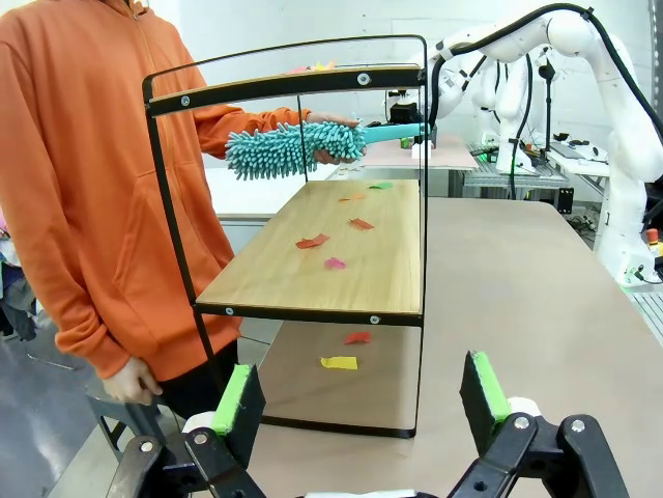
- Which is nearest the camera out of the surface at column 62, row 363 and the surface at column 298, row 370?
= surface at column 298, row 370
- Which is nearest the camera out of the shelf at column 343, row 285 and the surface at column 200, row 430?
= surface at column 200, row 430
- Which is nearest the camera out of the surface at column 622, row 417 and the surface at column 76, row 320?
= surface at column 622, row 417
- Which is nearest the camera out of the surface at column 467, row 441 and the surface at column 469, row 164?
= surface at column 467, row 441
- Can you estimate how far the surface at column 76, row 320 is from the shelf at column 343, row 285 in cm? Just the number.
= 33.8
